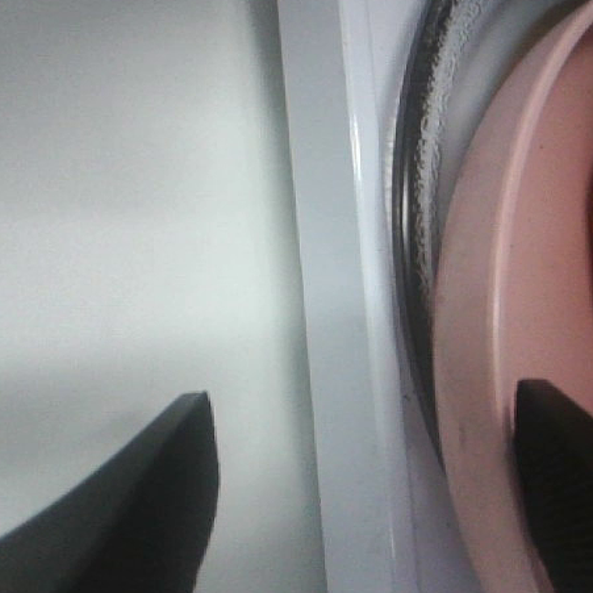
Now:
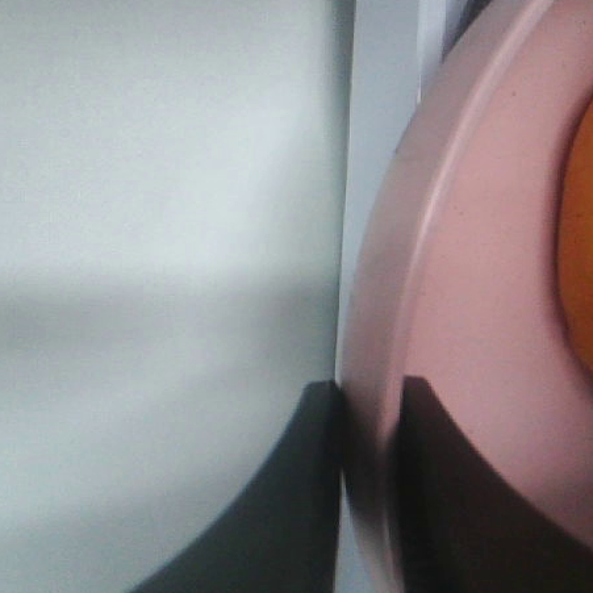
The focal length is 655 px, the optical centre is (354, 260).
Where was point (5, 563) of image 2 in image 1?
out of view
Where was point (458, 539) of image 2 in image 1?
on the gripper
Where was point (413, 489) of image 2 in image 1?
on the gripper
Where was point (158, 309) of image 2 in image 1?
hidden
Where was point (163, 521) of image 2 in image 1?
out of view
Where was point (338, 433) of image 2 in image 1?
on the gripper
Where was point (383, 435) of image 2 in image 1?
moved
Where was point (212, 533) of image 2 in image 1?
on the gripper
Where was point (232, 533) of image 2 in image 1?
on the gripper
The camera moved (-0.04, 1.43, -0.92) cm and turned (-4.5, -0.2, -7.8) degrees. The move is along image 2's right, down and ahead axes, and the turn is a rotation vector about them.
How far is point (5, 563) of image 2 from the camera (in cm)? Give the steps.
Match in image 1: out of view, so can't triangulate
Depth ≈ 16.4 cm
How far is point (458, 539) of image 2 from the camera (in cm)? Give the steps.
Match in image 1: it moves with the camera, so can't triangulate
Depth ≈ 7.2 cm
